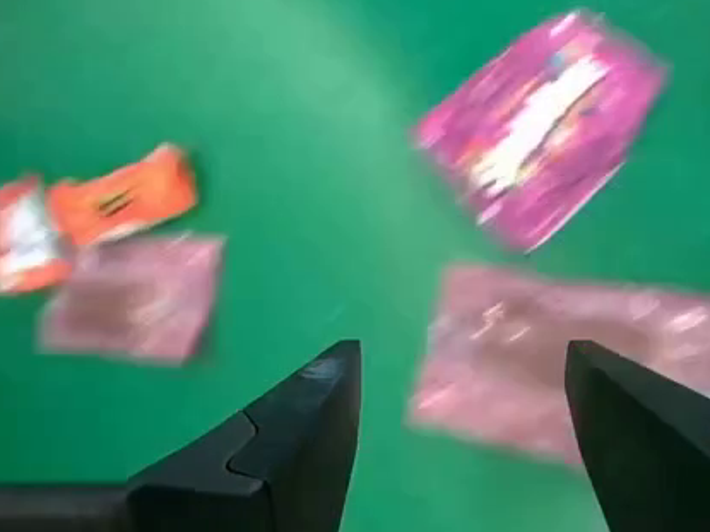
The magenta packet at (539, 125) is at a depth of 20.0 cm.
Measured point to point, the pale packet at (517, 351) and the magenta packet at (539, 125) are 8.3 cm apart.
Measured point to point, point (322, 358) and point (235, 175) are 20.2 cm apart.
